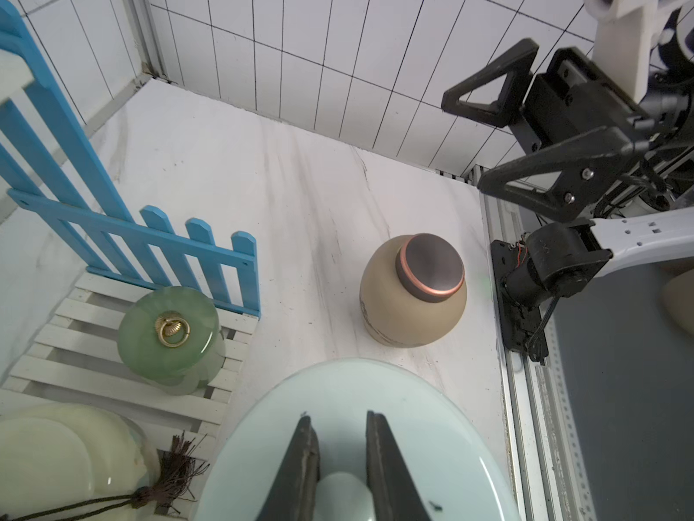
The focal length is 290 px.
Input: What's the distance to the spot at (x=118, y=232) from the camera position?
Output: 25.1 centimetres
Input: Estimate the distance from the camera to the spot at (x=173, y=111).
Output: 50.9 centimetres
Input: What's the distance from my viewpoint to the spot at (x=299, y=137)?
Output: 56.4 centimetres
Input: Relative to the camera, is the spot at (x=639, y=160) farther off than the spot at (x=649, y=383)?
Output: nope
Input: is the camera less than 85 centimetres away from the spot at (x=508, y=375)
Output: yep
